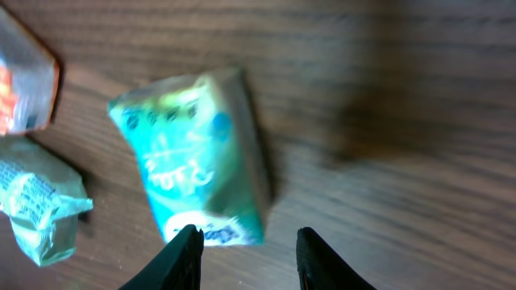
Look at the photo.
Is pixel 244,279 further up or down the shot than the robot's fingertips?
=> down
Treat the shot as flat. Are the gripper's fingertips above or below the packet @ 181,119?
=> below
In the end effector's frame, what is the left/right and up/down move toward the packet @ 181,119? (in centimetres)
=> left: 2.6 centimetres, up: 4.0 centimetres
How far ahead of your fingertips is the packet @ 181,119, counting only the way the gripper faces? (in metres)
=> 0.016 metres
